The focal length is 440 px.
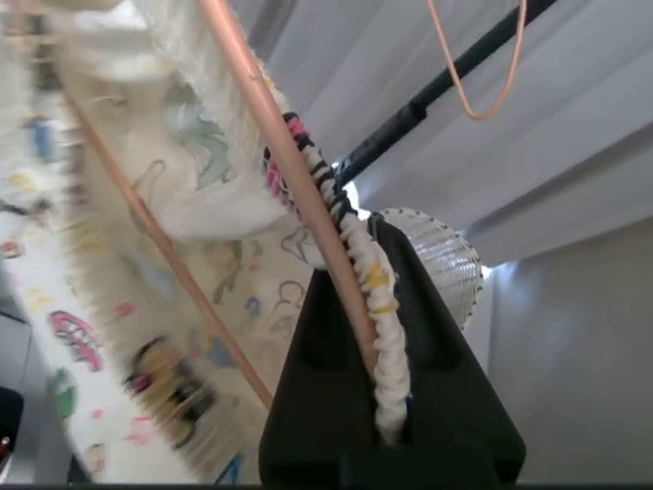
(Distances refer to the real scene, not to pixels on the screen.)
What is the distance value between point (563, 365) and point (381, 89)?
91.2cm

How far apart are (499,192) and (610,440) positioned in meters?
0.657

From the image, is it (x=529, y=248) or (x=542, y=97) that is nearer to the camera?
(x=542, y=97)

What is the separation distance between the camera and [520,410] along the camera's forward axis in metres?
1.280

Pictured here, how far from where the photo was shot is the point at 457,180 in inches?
43.12

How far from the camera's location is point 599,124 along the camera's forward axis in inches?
34.07

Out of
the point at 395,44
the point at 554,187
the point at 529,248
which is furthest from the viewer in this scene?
the point at 529,248

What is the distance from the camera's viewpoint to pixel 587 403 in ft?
3.727

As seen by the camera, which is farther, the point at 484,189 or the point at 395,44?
the point at 484,189

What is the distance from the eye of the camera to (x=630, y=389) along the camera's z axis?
106.2 centimetres

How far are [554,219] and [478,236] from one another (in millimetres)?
213

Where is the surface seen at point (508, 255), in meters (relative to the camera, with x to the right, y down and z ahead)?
(0.561, 0.031, 1.361)

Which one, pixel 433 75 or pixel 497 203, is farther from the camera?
pixel 497 203

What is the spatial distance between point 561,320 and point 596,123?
2.110 feet

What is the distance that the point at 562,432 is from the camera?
1154 millimetres

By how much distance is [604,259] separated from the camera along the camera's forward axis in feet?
4.056

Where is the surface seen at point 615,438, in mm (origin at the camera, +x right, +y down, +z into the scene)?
(695, 467, 1048)

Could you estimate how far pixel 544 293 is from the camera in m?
1.367

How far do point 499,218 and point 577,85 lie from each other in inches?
18.55

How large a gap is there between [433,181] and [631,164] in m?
0.429

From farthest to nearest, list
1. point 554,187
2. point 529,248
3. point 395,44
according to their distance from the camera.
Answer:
point 529,248 > point 554,187 > point 395,44

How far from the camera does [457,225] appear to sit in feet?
4.076

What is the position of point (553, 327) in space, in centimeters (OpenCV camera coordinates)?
(67.0, 24.3, 129.8)
